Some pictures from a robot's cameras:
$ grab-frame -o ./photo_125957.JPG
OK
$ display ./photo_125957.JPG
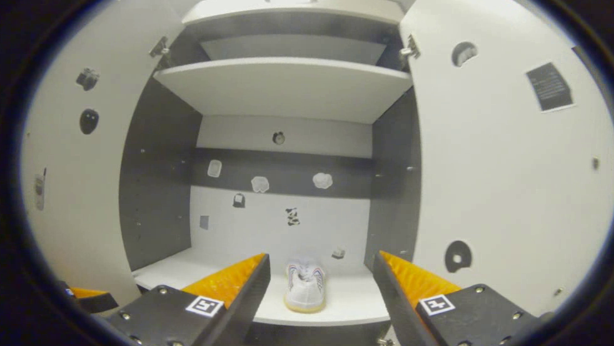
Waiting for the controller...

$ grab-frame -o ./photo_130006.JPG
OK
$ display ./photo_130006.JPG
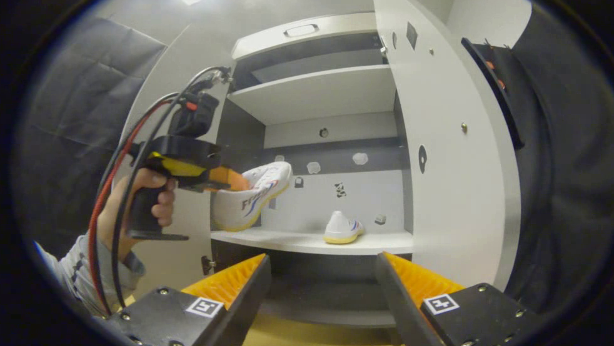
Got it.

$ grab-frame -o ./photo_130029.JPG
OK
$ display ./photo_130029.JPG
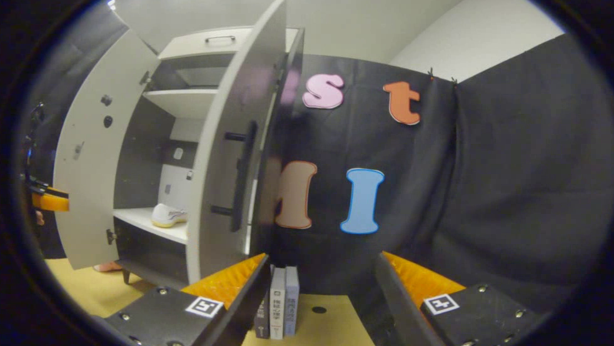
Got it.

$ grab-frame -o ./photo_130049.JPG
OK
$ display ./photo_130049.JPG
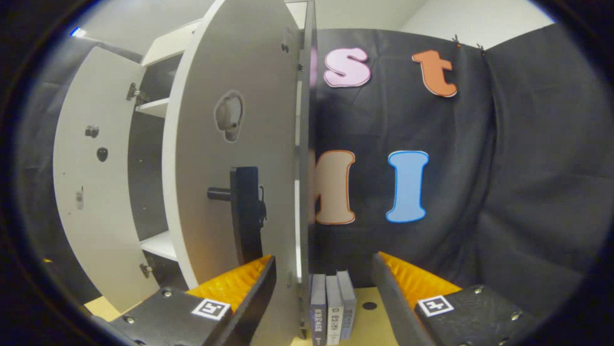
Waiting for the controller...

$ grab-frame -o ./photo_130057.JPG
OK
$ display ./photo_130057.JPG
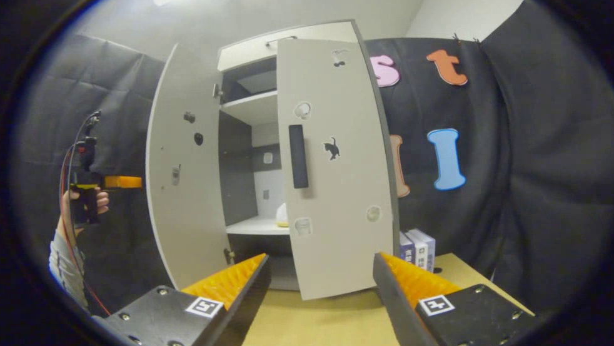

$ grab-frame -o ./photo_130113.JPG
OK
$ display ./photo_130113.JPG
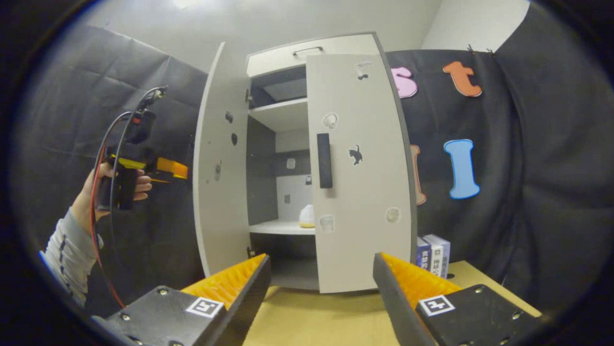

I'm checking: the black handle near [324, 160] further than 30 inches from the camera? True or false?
False
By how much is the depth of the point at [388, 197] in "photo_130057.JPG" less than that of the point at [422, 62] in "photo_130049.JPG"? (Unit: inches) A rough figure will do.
8
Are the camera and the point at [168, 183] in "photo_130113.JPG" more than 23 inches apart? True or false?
True
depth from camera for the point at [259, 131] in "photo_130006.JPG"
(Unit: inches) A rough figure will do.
29
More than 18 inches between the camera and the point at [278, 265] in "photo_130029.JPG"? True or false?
True
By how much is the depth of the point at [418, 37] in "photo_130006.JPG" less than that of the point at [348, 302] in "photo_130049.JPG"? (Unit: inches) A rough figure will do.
9
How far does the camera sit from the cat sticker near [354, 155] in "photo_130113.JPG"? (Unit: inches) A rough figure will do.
20
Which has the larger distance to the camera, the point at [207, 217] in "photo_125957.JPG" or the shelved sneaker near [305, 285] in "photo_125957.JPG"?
point at [207, 217] in "photo_125957.JPG"
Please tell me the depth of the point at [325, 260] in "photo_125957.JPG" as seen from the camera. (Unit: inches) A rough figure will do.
20
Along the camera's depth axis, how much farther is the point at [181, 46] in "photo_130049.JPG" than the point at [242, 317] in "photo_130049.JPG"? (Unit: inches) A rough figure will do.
12
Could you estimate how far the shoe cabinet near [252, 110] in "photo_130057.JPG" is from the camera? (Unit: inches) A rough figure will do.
27
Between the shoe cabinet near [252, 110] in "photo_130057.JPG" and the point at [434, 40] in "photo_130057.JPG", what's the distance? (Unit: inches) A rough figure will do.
44
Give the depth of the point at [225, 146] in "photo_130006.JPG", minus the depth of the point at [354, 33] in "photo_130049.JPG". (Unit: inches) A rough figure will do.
-6
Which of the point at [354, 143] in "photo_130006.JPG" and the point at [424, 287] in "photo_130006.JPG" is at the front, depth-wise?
point at [424, 287] in "photo_130006.JPG"
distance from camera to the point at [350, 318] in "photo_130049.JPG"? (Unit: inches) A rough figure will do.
16
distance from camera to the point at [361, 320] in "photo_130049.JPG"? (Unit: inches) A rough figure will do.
21
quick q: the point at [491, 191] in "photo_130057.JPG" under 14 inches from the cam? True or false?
False
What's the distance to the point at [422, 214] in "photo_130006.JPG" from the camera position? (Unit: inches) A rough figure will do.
10
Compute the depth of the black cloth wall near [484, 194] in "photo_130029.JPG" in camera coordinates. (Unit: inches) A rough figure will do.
23
